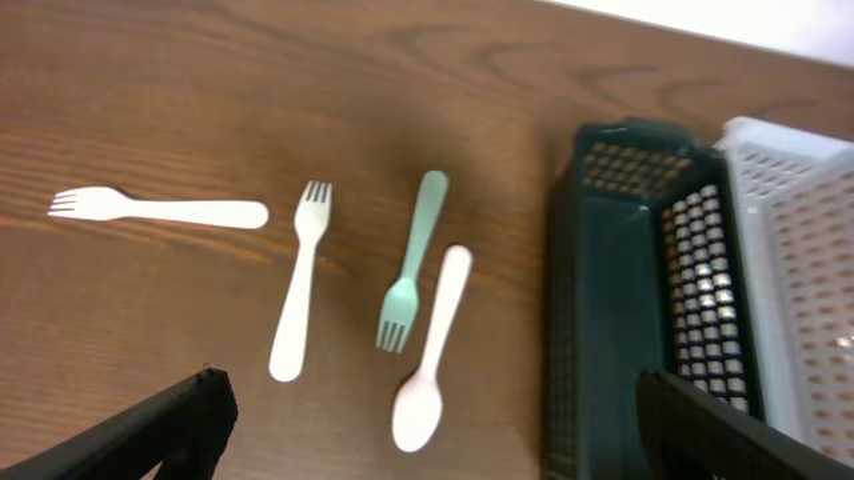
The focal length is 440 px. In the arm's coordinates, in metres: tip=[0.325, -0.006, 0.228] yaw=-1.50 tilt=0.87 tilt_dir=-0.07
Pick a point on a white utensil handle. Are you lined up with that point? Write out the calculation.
White utensil handle: at (291, 332)
Spot straight below the gripper: (373, 413)
Error right in the image ≈ -0.064 m
Error up in the image ≈ 0.055 m
Image right, in the arm's axes = (cos(yaw), sin(yaw)) = (cos(-1.50), sin(-1.50)) = (0.071, -0.997)
Image up, in the arm's axes = (-sin(yaw), cos(yaw)) = (0.997, 0.071)
Move = error right × image right + error up × image up = -0.064 × (0.071, -0.997) + 0.055 × (0.997, 0.071) = (0.050, 0.068) m
New position = tip + move = (0.325, -0.006) + (0.050, 0.068) = (0.375, 0.062) m
Length of the move = √(0.050² + 0.068²) = 0.084 m
Lined up (within 0.02 m)? 0.084 ≥ 0.02, so no
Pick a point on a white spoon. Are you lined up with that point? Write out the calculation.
White spoon: at (416, 415)
Spot straight below the gripper: (373, 413)
Error right in the image ≈ 0.030 m
Error up in the image ≈ -0.001 m
Image right, in the arm's axes = (cos(yaw), sin(yaw)) = (cos(-1.50), sin(-1.50)) = (0.071, -0.997)
Image up, in the arm's axes = (-sin(yaw), cos(yaw)) = (0.997, 0.071)
Move = error right × image right + error up × image up = 0.030 × (0.071, -0.997) + (-0.001) × (0.997, 0.071) = (0.001, -0.030) m
New position = tip + move = (0.325, -0.006) + (0.001, -0.030) = (0.326, -0.036) m
Length of the move = √(0.001² + (-0.030)²) = 0.030 m
Lined up (within 0.02 m)? 0.030 ≥ 0.02, so no
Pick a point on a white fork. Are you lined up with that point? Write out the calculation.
White fork: at (315, 204)
Spot straight below the gripper: (373, 413)
Error right in the image ≈ -0.057 m
Error up in the image ≈ 0.157 m
Image right, in the arm's axes = (cos(yaw), sin(yaw)) = (cos(-1.50), sin(-1.50)) = (0.071, -0.997)
Image up, in the arm's axes = (-sin(yaw), cos(yaw)) = (0.997, 0.071)
Move = error right × image right + error up × image up = -0.057 × (0.071, -0.997) + 0.157 × (0.997, 0.071) = (0.152, 0.068) m
New position = tip + move = (0.325, -0.006) + (0.152, 0.068) = (0.477, 0.062) m
Length of the move = √(0.152² + 0.068²) = 0.167 m
Lined up (within 0.02 m)? 0.167 ≥ 0.02, so no
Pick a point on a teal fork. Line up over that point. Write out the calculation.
Teal fork: at (398, 312)
Spot straight below the gripper: (373, 413)
Error right in the image ≈ 0.014 m
Error up in the image ≈ 0.072 m
Image right, in the arm's axes = (cos(yaw), sin(yaw)) = (cos(-1.50), sin(-1.50)) = (0.071, -0.997)
Image up, in the arm's axes = (-sin(yaw), cos(yaw)) = (0.997, 0.071)
Move = error right × image right + error up × image up = 0.014 × (0.071, -0.997) + 0.072 × (0.997, 0.071) = (0.073, -0.009) m
New position = tip + move = (0.325, -0.006) + (0.073, -0.009) = (0.398, -0.015) m
Length of the move = √(0.073² + (-0.009)²) = 0.074 m
Lined up before the move (within 0.02 m)? 0.074 ≥ 0.02, so no
